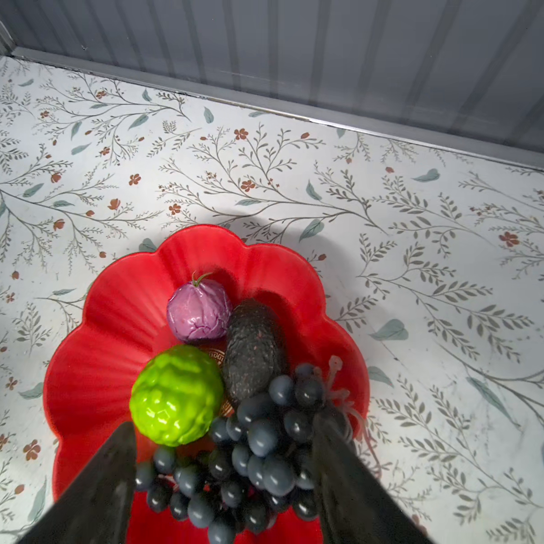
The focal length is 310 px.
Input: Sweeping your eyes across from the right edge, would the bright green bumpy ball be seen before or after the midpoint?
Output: after
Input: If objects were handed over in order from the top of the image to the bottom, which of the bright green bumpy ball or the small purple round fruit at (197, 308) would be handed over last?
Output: the bright green bumpy ball
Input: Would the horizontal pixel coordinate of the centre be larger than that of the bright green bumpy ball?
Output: yes
